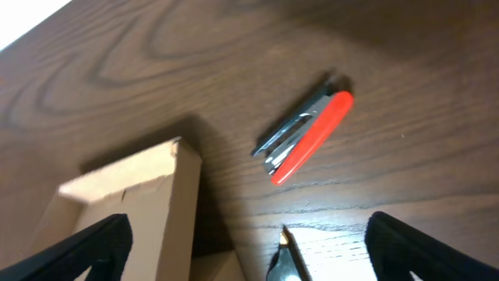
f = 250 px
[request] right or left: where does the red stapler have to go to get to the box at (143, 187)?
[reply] left
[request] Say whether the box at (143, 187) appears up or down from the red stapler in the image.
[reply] down
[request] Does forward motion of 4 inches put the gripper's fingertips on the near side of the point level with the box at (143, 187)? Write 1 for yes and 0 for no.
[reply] 1
